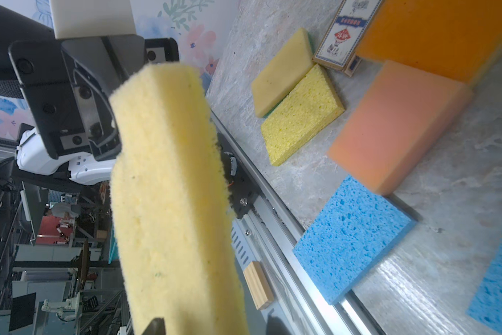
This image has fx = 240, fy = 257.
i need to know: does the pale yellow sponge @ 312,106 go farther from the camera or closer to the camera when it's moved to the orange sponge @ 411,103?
closer
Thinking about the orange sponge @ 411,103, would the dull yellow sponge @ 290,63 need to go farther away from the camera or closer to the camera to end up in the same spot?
closer
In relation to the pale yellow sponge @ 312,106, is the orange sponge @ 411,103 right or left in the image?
right
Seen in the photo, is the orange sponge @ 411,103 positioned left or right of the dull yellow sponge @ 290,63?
right
